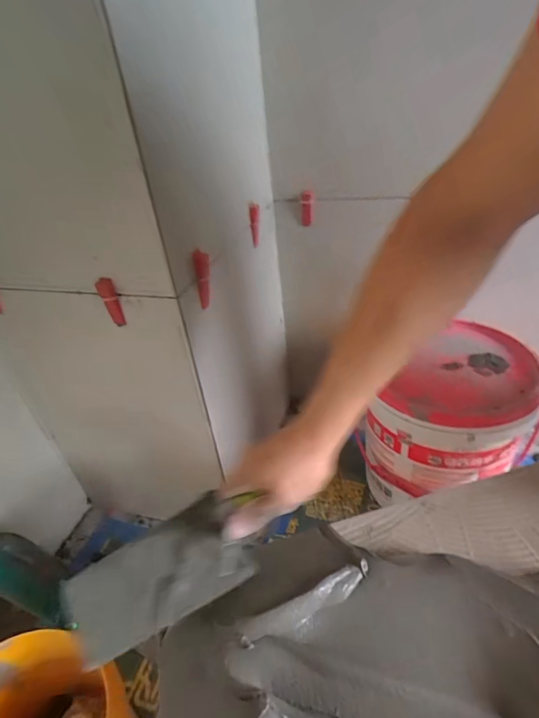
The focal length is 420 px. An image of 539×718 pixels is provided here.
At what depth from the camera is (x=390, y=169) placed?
774 mm

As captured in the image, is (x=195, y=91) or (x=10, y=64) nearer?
(x=10, y=64)

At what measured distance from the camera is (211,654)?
395mm

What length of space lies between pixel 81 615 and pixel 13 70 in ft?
1.76

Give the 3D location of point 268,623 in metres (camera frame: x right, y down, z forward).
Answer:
(-0.001, 0.256, 0.400)

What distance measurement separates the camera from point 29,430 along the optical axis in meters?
0.80

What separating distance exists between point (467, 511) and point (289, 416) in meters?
0.72

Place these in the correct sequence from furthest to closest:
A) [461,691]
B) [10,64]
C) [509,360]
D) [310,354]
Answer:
[310,354]
[509,360]
[10,64]
[461,691]

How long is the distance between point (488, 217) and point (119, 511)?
944 millimetres

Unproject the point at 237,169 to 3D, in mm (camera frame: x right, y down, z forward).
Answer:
(-54, -323, 708)

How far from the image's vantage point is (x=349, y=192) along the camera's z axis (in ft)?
2.71

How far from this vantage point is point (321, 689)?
37.1 cm

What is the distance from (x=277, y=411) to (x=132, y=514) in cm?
44.6

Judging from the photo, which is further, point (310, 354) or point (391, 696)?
point (310, 354)

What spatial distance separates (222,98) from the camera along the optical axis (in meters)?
0.54

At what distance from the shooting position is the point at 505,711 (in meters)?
0.34

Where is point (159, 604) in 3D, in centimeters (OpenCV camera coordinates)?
(-11.1, 24.8, 41.9)

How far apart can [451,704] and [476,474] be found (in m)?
0.45

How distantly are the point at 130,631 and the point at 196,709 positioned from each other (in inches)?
3.57

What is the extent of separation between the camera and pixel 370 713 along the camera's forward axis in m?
0.36

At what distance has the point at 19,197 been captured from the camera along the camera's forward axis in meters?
0.55

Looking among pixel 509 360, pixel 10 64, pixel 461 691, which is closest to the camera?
pixel 461 691

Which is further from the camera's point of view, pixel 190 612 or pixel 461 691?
pixel 190 612
